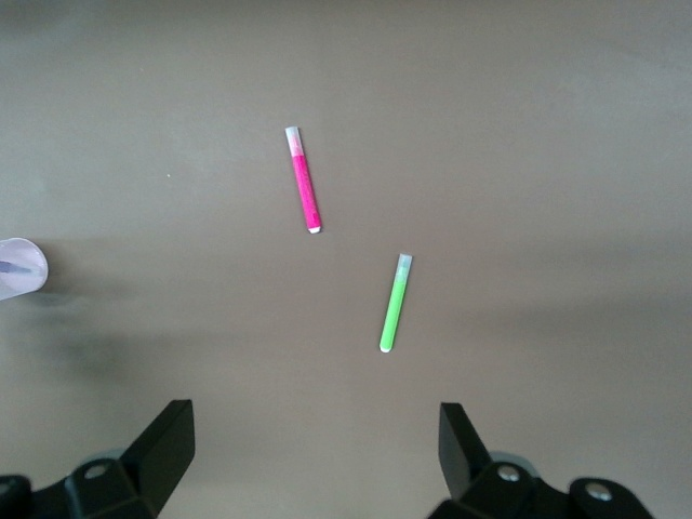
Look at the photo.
Is the pink pen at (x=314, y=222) inside 30 centimeters of the manipulator's finger tips? (Y/N)
Answer: N
